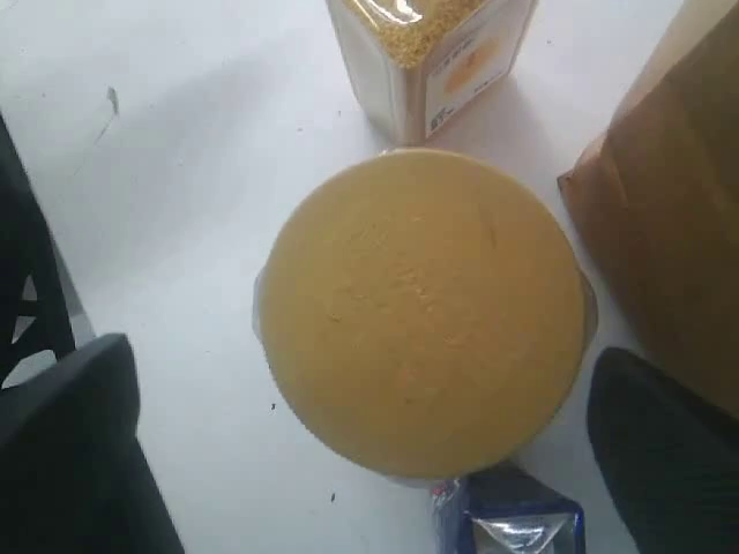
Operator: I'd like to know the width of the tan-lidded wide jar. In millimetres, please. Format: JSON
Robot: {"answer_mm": 87}
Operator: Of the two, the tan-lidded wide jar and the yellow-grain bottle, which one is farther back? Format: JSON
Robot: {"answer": "yellow-grain bottle"}
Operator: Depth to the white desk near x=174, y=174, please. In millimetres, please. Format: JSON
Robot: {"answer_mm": 341}
